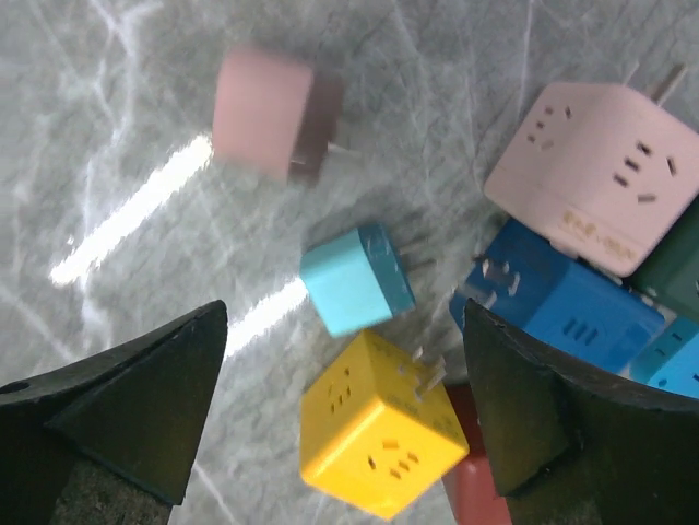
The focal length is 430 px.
- Say how far the teal plug at pixel (x=355, y=279) is from the pink plug at pixel (x=273, y=115). In inches, please.
= 3.2
- Could you tell me the width of the teal plug at pixel (x=355, y=279)? In inches, please.
= 1.7
- How far does the blue cube at pixel (x=568, y=301) sit from the yellow cube socket at pixel (x=377, y=438)? In inches, please.
= 3.9
- Tell me the distance from the viewpoint to the pink cube socket at pixel (x=595, y=175). In inches, please.
= 6.0
